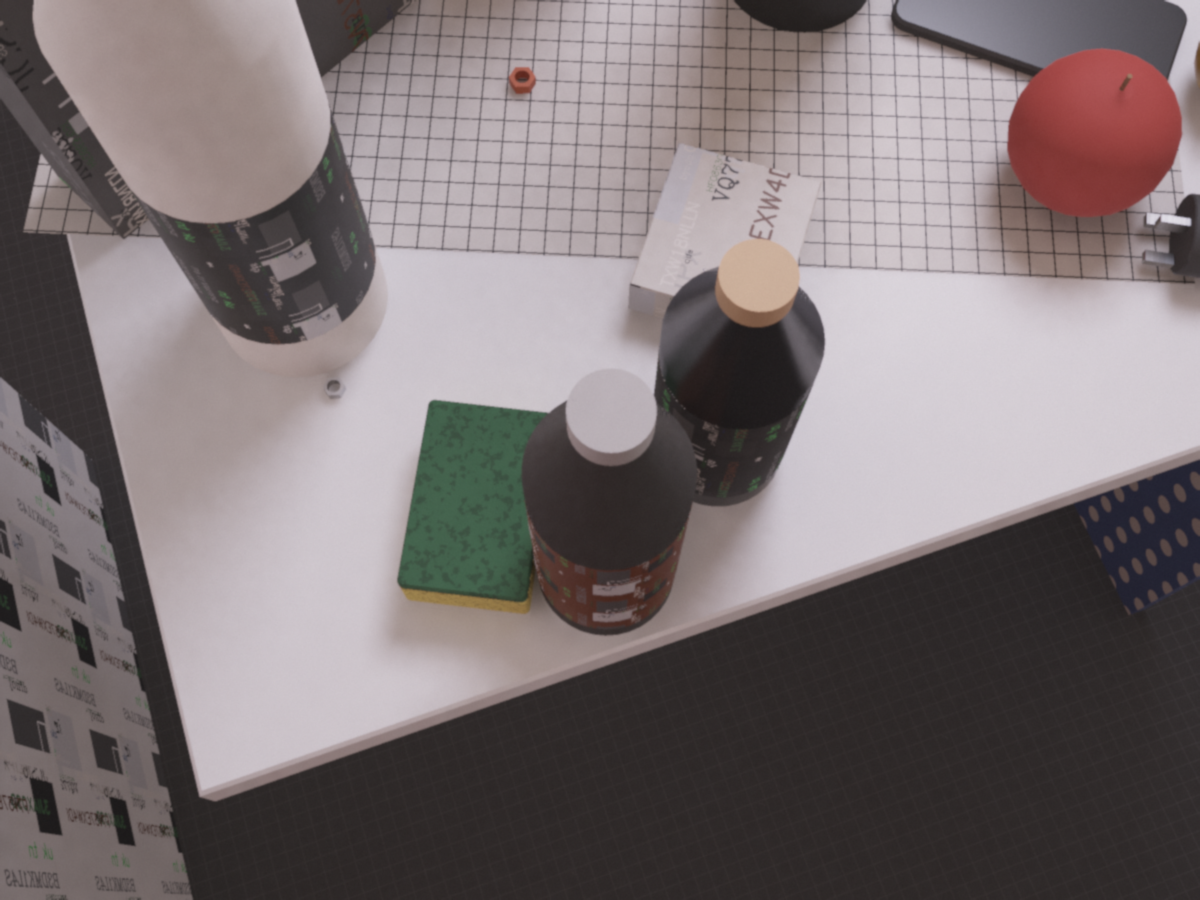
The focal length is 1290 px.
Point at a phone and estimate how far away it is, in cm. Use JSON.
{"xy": [1046, 29], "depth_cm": 71.6}
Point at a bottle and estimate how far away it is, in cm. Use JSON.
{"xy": [608, 503], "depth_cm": 45.4}
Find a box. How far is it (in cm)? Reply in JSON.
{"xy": [715, 220], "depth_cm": 65.2}
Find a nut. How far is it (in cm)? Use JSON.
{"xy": [522, 74], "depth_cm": 71.1}
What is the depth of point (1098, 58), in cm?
63.3
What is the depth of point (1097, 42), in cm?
71.3
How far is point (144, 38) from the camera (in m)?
0.42
